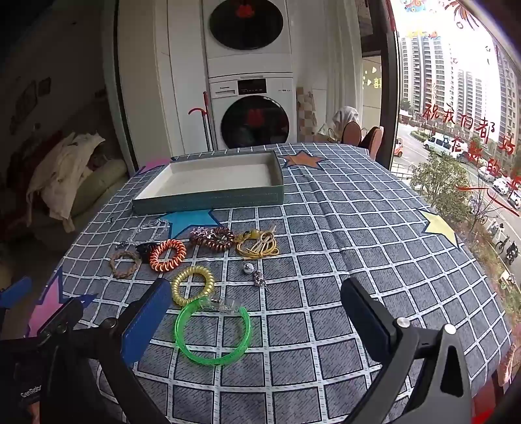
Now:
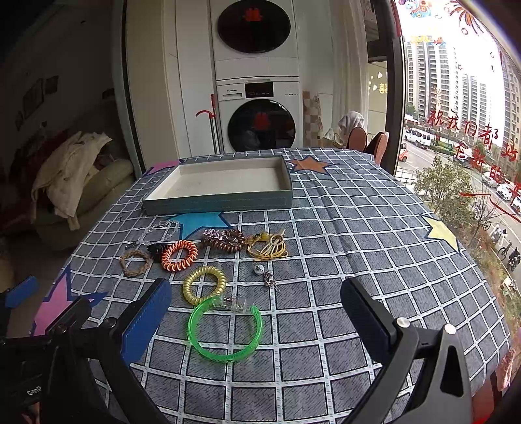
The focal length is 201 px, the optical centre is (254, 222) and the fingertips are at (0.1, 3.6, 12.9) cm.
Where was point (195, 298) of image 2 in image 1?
[183, 299]
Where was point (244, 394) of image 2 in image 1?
[233, 400]
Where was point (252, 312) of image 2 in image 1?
[241, 313]
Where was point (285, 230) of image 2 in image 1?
[276, 226]
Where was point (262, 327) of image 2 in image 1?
[251, 329]
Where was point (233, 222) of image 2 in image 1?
[223, 220]
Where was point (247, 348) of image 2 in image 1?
[236, 351]
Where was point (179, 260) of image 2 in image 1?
[168, 260]
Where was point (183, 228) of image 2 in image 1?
[172, 227]
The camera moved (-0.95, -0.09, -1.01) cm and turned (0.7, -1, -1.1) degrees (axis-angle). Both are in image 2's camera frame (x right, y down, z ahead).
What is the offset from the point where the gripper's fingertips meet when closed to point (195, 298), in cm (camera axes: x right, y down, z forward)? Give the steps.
In image 1: (183, 299)
Lens distortion: too large to triangulate
Depth by eye ≈ 20.7 cm
Right of the camera ≈ -6.6 cm
Down from the camera ≈ 8.5 cm
From the fingertips = (right, down, depth) − fingertips = (-6.6, 8.5, 20.7) − (0.1, 3.6, 12.9) = (-6.7, 4.9, 7.8) cm
If I closed now, would that point be between the fingertips? no
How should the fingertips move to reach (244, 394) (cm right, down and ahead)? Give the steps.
In image 1: (233, 400)
Lens distortion: too large to triangulate
Depth by eye ≈ 12.5 cm
Right of the camera ≈ -0.9 cm
Down from the camera ≈ 14.8 cm
From the fingertips = (right, down, depth) − fingertips = (-0.9, 14.8, 12.5) − (0.1, 3.6, 12.9) = (-1.0, 11.2, -0.4) cm
If I closed now, would that point be between the fingertips? no
